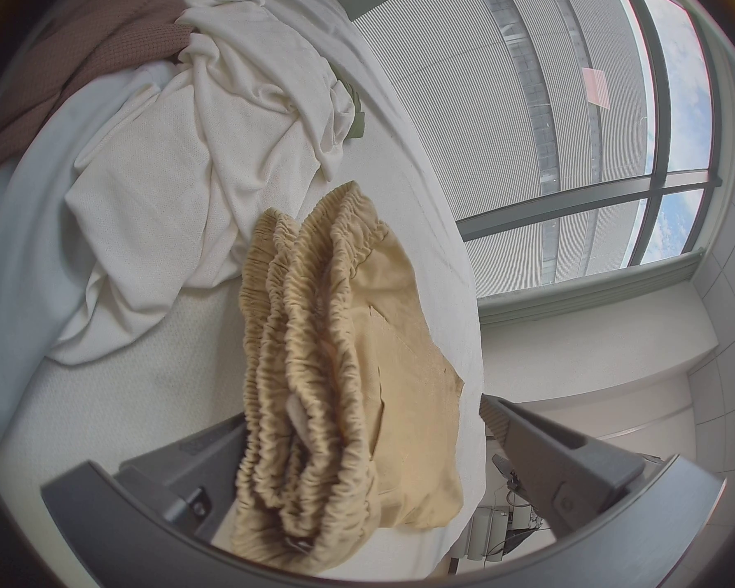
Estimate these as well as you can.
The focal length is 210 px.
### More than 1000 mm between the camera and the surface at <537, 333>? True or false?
true

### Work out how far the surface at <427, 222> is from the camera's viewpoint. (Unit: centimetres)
49.2 cm

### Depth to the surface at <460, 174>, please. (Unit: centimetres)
107.4 cm

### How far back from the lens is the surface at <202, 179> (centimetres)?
7.2 cm

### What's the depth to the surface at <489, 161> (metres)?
0.971 m

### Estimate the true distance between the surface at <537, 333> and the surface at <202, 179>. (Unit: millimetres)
2303 mm

